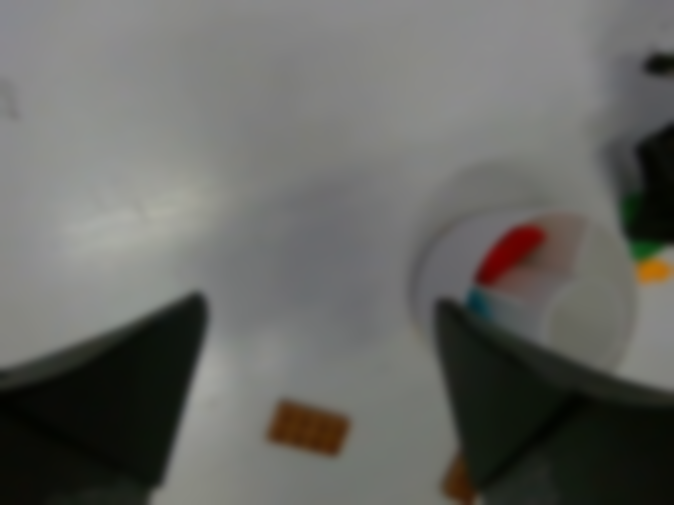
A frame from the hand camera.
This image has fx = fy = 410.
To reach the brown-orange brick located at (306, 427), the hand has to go left.
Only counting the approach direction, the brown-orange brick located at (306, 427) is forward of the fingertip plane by 2.3 centimetres.
